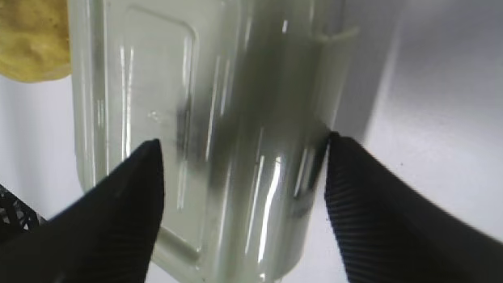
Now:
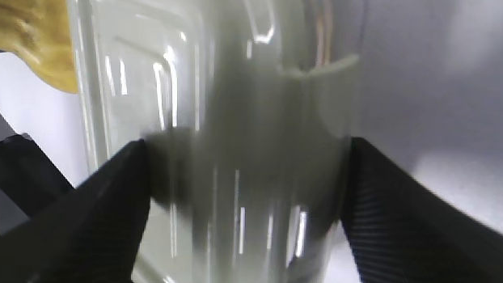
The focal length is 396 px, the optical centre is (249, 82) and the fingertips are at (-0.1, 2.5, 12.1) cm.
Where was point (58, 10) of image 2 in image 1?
[17, 0]
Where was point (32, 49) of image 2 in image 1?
out of view
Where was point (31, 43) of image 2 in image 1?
out of view
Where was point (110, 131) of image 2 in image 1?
[112, 96]
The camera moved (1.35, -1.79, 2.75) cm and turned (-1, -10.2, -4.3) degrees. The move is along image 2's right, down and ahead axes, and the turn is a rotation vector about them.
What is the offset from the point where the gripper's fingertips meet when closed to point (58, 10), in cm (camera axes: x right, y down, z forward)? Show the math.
Match in image 1: (17, 0)
Lens distortion: small
Corrected for the turn = (17, 0) rotated by (1, 10.2, 4.3) degrees = (109, -14)
Shift in x = 109 - 58 = 51 px
Pixels from centre = 109 - 249 = -140 px
Depth = (focal length * move right - pixels from centre * move ahead) / shift = (396 * 1.35 - (-140) * 2.75) / 51 = (534.6 - (-385)) / 51 = 919.6 / 51 = 18.0 cm
Right of the camera = (x - centre x) * depth / focal length = (58 - 249) * 18.0 / 396 = -8.7 cm
Down from the camera = (y - centre y) * depth / focal length = (10 - 82) * 18.0 / 396 = -3.3 cm
From the fingertips = (right, down, depth) - fingertips = (-8.7, -3.3, 18.0) - (-0.1, 2.5, 12.1) = (-8.6, -5.8, 5.9) cm
Between the fingers? no
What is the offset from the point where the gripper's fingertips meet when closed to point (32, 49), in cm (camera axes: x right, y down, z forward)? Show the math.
Match in image 1: out of view, so can't triangulate
Estimated depth ≈ 18.6 cm
Right of the camera = (x - centre x) * depth / focal length = (32 - 249) * 18.6 / 396 = -10.2 cm
Down from the camera = (y - centre y) * depth / focal length = (49 - 82) * 18.6 / 396 = -1.6 cm
From the fingertips = (right, down, depth) - fingertips = (-10.2, -1.6, 18.6) - (-0.1, 2.5, 12.1) = (-10.1, -4.1, 6.5) cm
Between the fingers? no
